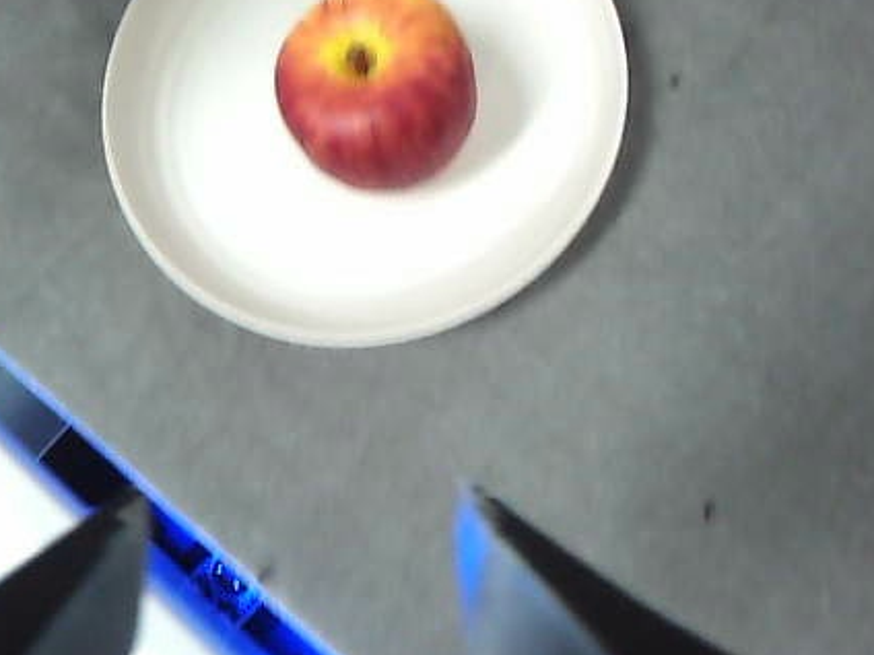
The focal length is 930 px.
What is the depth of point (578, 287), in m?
0.352
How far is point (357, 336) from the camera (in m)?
0.343
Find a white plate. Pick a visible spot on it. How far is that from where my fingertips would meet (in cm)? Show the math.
Where the fingertips would meet: at (318, 510), depth ≈ 13.4 cm
White plate: at (310, 260), depth ≈ 36.4 cm
Ahead = object depth - fingertip depth = 36.4 - 13.4 = 23.0 cm
Right of the fingertips ≈ -0.4 cm
Down from the fingertips ≈ -5.4 cm
Total distance = sqrt(ahead^2 + right^2 + down^2) = sqrt(23.0^2 + (-0.4)^2 + (-5.4)^2) = 23.6 cm
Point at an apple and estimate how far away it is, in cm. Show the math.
Location: (374, 66)
Opposite edges: (289, 129), (464, 42)
Apparent span = sqrt((464 - 289)^2 + (129 - 42)^2) = 195 px
Actual span ≈ 6.6 cm
Depth = focal length * actual span / apparent span = 930 * 6.6 / 195 = 31.5 cm
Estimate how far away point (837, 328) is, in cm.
33.4
